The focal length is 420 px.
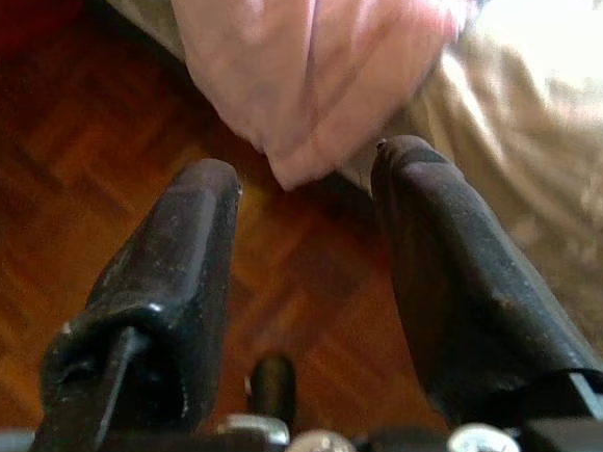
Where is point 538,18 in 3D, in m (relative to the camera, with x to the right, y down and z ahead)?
(0.198, -0.174, 0.345)

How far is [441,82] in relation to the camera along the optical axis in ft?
1.14

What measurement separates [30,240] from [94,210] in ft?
0.46

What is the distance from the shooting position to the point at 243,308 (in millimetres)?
721

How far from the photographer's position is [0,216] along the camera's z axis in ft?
2.69

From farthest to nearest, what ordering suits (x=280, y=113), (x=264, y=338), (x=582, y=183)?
(x=264, y=338) > (x=280, y=113) > (x=582, y=183)

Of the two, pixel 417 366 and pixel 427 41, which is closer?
pixel 417 366

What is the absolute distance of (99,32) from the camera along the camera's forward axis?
33.63 inches

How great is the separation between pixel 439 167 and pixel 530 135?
1.036 feet

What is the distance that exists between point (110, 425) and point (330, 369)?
2.222 feet

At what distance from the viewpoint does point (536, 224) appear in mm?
360

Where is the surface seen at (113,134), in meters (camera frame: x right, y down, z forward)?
(-0.375, -0.182, 0.824)

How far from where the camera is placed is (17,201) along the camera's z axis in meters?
0.82

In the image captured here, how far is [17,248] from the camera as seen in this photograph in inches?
31.89

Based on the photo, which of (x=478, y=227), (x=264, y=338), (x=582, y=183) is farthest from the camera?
(x=264, y=338)

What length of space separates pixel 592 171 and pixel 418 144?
32.2 cm

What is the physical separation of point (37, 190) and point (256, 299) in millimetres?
497

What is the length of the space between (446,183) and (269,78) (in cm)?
34.4

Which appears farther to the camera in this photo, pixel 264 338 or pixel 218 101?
pixel 264 338

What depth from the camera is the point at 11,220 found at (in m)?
0.82

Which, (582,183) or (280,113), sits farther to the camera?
(280,113)

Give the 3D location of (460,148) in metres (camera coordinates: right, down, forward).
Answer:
(0.138, -0.068, 0.362)

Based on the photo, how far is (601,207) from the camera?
0.34 m
